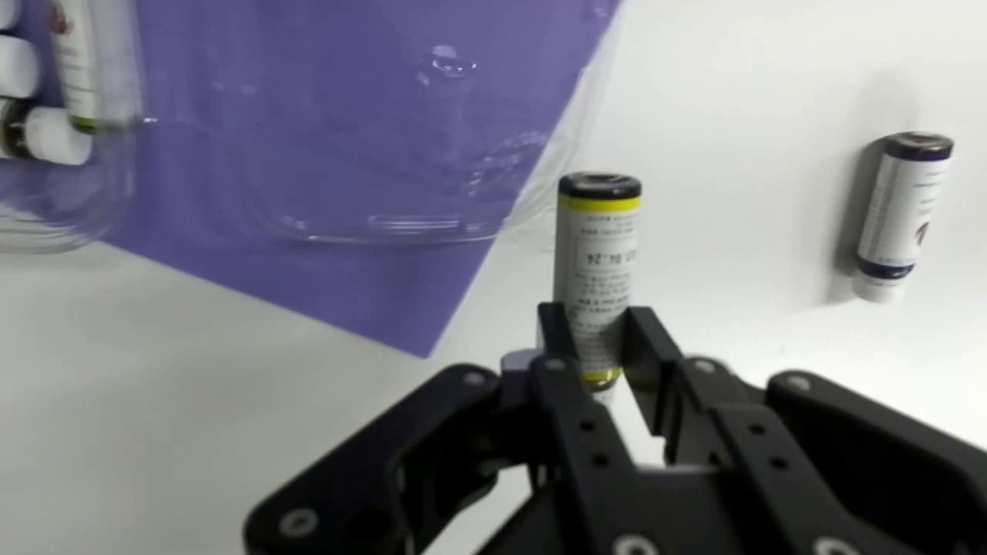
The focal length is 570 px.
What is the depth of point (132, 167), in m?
0.246
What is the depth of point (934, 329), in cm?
31.0
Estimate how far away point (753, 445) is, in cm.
9.3
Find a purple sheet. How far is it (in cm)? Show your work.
Position in the image: (358, 114)
Opposite edges: (141, 132), (526, 178)
Size in pixels = sqrt((526 - 141)^2 + (178 - 132)^2) = 388 px
Physical size ≈ 16.5 cm
Distance from the camera = focal length * physical size / size in pixels = 570 * 16.5 / 388 = 24.2 cm
